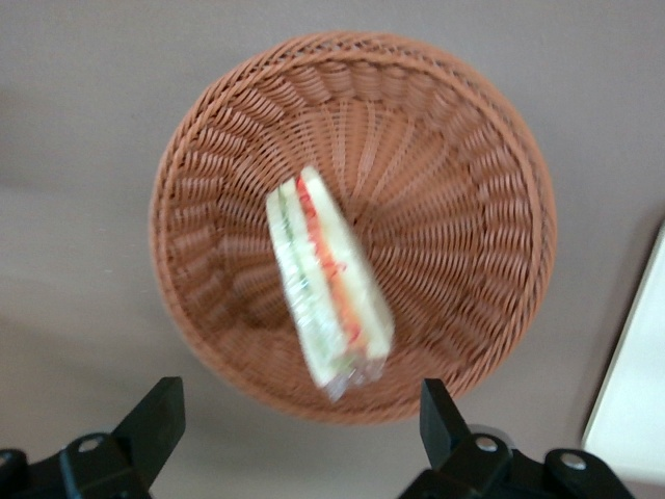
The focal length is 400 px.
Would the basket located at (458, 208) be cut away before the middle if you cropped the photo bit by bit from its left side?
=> no
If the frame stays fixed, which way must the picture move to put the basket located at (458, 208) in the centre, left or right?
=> left
